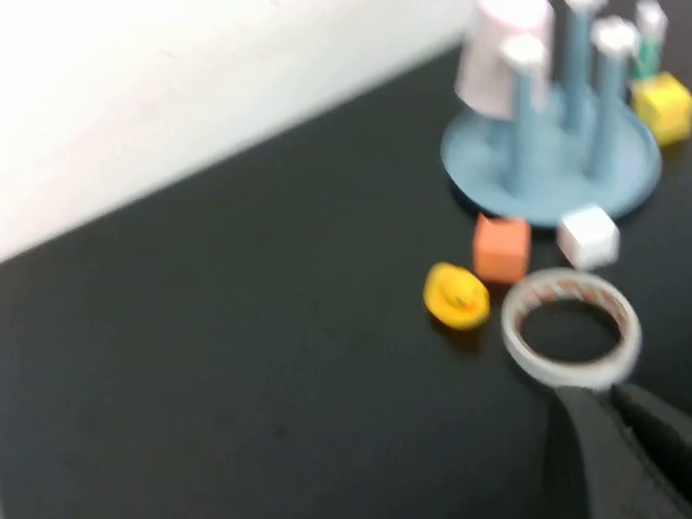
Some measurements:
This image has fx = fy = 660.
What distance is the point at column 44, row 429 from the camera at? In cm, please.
50.2 cm or so.
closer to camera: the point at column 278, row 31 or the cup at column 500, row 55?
The cup at column 500, row 55 sits closer.
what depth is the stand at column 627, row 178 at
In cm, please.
Approximately 60.3 cm.
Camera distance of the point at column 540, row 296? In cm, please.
That's 52.8 cm.
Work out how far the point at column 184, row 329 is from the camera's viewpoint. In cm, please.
55.1 cm or so.
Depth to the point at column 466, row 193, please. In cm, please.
Close to 61.5 cm.
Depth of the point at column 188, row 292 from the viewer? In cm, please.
That's 57.9 cm.
